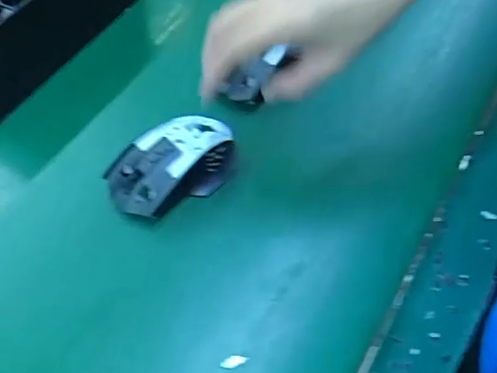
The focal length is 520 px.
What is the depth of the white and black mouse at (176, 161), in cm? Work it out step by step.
Edges: (109, 196), (234, 138)
True span ≈ 11.4 cm
Apparent span = sqrt((234 - 109)^2 + (196 - 138)^2) = 138 px
Depth = focal length * true span / apparent span = 520 * 11.4 / 138 = 43.0 cm
